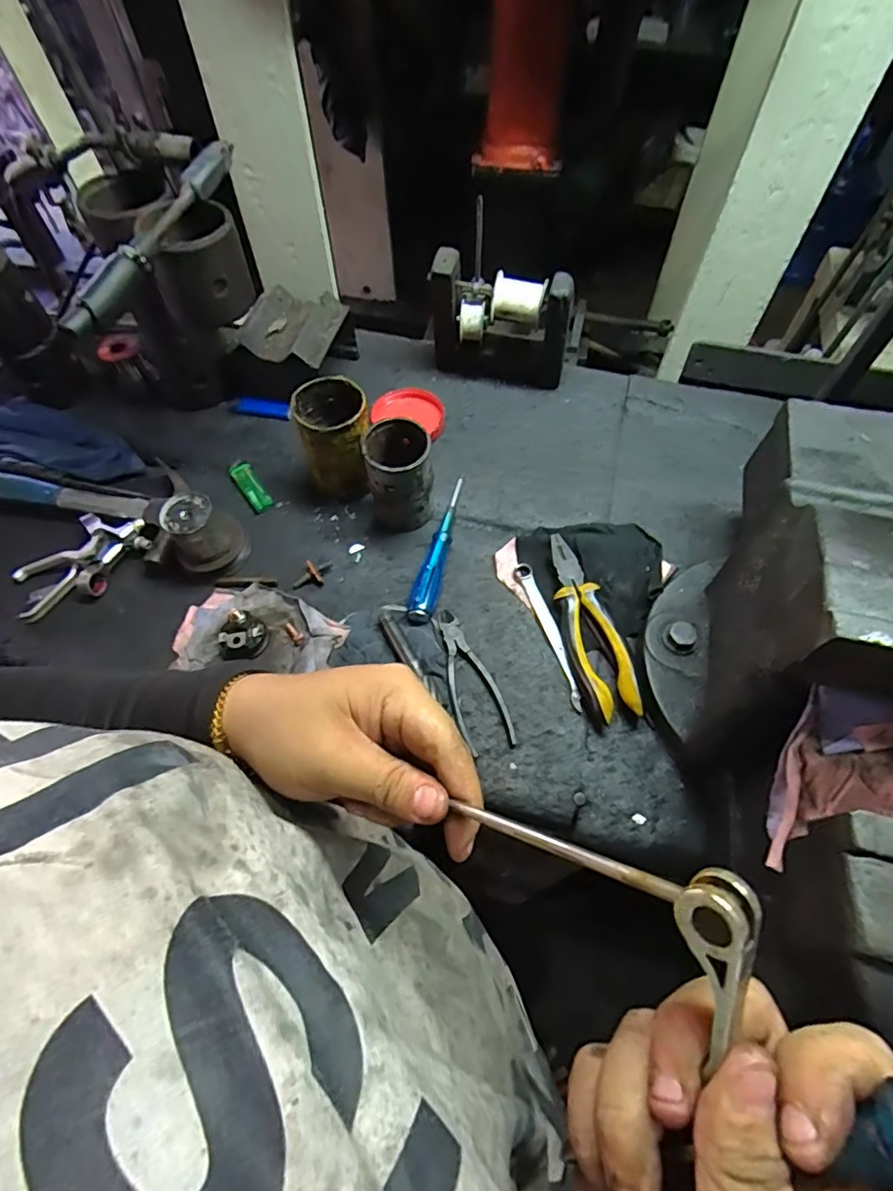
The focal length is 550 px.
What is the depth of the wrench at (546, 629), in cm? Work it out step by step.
Opposite edges: (517, 564), (582, 709)
Actual size parallel to the image plane: about 15.7 cm
Size in pixels = sqrt((582 - 517)^2 + (709 - 564)^2) = 159 px
Depth = focal length * actual size / size in pixels = 550 * 15.7 / 159 = 54.3 cm
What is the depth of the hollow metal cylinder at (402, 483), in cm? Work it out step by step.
Opposite edges: (395, 419), (403, 532)
Actual size parallel to the image plane: about 12.1 cm
Size in pixels = sqrt((403 - 395)^2 + (532 - 419)^2) = 113 px
Depth = focal length * actual size / size in pixels = 550 * 12.1 / 113 = 58.9 cm
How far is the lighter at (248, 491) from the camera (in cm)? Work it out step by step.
Opposite edges: (234, 463), (265, 511)
Actual size parallel to the image plane: about 6.7 cm
Size in pixels = sqrt((265 - 234)^2 + (511 - 463)^2) = 57 px
Depth = focal length * actual size / size in pixels = 550 * 6.7 / 57 = 64.6 cm
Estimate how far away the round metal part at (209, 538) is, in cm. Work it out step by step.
Opposite edges: (182, 493), (224, 573)
Actual size parallel to the image plane: about 9.5 cm
Size in pixels = sqrt((224 - 182)^2 + (573 - 493)^2) = 90 px
Depth = focal length * actual size / size in pixels = 550 * 9.5 / 90 = 58.1 cm
